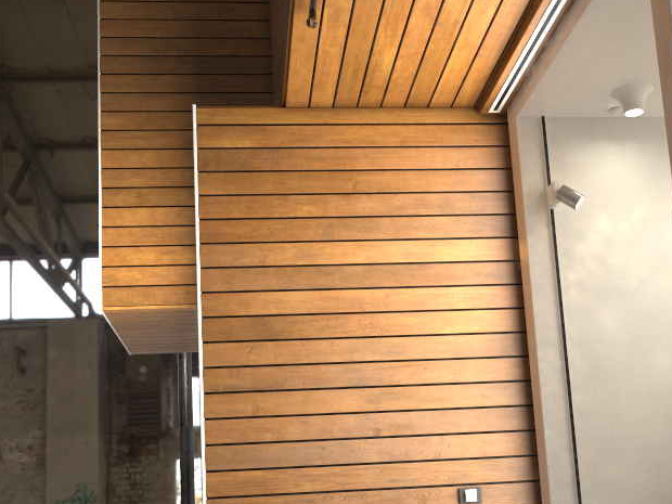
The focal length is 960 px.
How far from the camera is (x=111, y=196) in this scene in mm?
6413

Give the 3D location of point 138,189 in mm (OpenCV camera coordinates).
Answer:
(-1302, -408, 6443)

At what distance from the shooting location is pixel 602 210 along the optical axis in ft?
17.1

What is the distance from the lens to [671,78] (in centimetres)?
341

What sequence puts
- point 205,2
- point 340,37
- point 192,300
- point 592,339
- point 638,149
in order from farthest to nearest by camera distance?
point 205,2, point 192,300, point 638,149, point 592,339, point 340,37

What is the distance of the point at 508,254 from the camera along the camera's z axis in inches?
208

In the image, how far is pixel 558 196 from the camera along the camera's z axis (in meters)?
5.02

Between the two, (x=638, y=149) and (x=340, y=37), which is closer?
(x=340, y=37)

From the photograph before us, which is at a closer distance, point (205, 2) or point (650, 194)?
point (650, 194)

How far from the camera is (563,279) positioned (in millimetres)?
5086

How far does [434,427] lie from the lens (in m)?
4.98

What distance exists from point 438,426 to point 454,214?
1182 mm

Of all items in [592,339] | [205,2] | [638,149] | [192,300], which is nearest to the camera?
[592,339]

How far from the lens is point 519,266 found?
17.3ft

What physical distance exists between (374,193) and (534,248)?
927 millimetres

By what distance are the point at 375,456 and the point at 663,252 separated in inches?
75.6

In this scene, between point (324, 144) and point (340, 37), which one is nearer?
point (340, 37)

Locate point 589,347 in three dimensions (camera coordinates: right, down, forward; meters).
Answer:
(1.33, 0.50, 4.99)

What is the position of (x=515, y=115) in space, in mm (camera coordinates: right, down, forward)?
(984, -744, 5332)

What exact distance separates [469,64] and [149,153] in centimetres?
246

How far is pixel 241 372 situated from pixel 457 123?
1.87 m

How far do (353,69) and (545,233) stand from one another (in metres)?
1.33

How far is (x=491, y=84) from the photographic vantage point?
17.1 feet
